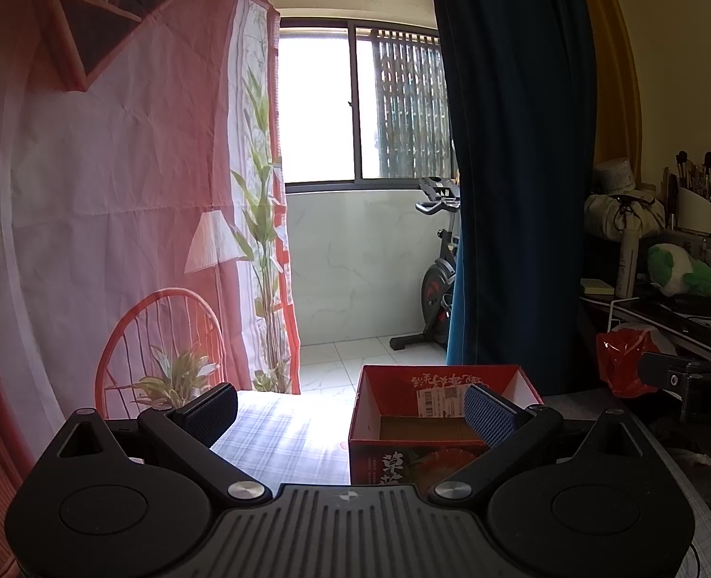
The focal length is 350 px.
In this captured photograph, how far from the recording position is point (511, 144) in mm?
599

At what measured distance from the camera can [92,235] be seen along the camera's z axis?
1.254 feet

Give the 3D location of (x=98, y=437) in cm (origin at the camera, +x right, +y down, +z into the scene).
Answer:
(-6.4, 3.7, 6.5)

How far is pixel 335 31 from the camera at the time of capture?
200.2 cm

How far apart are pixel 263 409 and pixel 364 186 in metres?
1.795

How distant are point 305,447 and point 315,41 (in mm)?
2459

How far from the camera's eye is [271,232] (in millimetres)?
1070

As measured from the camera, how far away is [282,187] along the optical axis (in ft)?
3.772

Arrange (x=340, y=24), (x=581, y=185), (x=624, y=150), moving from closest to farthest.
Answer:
(x=581, y=185) → (x=624, y=150) → (x=340, y=24)

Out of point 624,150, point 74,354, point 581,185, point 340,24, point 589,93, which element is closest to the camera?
point 74,354

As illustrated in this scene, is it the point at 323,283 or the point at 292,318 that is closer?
the point at 292,318

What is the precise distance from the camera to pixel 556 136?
556 mm

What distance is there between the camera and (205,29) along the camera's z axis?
0.575 meters

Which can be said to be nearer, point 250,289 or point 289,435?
point 289,435

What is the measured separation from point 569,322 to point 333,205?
1.743 meters

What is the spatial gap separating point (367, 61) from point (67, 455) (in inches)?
104.11

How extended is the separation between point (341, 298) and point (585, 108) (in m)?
1.857

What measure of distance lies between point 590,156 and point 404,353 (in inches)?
64.67

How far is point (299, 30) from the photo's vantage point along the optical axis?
1.950 m

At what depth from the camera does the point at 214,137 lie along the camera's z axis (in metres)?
0.698

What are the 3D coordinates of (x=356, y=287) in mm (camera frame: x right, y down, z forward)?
(4, -10, 2326)

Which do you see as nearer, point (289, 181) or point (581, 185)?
point (581, 185)

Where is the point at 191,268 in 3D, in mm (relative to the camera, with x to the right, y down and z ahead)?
(-325, -43, 645)
